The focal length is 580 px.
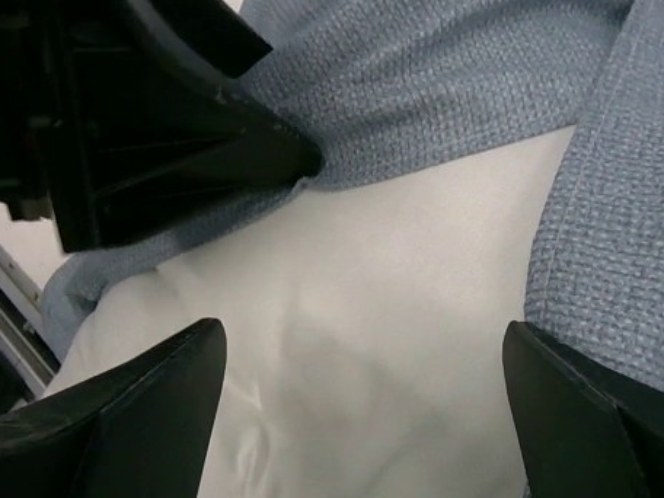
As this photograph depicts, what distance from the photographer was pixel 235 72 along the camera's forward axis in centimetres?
23.2

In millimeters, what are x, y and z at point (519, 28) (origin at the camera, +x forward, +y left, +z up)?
(202, -67, 79)

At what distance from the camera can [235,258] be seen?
0.742 ft

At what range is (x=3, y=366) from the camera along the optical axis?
42.7cm

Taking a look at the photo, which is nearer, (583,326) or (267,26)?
(583,326)

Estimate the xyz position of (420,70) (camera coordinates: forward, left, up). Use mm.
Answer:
(203, -32, 64)

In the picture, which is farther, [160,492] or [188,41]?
[188,41]

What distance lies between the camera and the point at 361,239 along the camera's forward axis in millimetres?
206

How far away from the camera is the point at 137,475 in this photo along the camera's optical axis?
0.097 m

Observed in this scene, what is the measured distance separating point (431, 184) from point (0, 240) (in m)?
0.390

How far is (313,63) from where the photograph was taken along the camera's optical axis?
0.212 meters

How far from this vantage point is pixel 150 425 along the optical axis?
10.2cm

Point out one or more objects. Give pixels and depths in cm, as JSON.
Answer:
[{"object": "bare pillow", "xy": [382, 312], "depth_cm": 19.5}]

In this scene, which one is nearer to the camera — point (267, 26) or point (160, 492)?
point (160, 492)

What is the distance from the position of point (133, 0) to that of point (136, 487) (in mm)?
102

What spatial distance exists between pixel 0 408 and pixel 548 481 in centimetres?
42.1

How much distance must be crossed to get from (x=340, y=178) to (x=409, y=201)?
0.095 ft

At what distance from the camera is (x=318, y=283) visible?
0.208 metres
